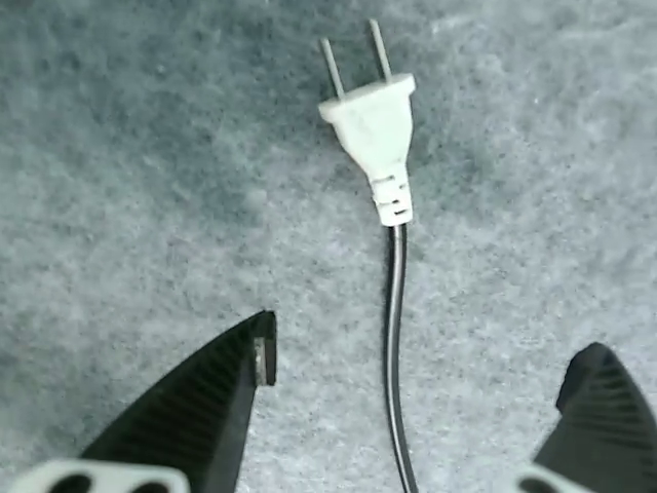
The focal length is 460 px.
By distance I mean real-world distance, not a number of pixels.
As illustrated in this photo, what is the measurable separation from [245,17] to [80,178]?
6.7 cm

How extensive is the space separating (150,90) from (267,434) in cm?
12.5

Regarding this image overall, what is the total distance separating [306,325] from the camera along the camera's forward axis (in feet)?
0.521

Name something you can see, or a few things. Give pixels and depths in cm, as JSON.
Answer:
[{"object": "white two-prong plug", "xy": [372, 127], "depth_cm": 12.4}]

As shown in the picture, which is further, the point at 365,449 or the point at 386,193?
the point at 365,449

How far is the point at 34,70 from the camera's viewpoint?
127 mm

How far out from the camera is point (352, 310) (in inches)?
6.21

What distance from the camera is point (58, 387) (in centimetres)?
16.5

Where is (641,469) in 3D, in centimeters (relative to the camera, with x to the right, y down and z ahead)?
(5.1, 3.7, 7.4)

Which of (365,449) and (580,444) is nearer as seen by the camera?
(580,444)

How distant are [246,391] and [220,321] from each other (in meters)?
0.055

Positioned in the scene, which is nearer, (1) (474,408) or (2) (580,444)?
(2) (580,444)

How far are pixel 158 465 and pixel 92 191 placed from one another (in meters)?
0.091

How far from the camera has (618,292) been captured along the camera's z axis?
6.29 inches

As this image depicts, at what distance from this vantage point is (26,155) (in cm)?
13.5

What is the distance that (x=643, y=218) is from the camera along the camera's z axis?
151 mm

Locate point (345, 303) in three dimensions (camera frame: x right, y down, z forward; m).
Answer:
(0.008, 0.021, 0.157)

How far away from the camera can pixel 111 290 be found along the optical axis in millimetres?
152
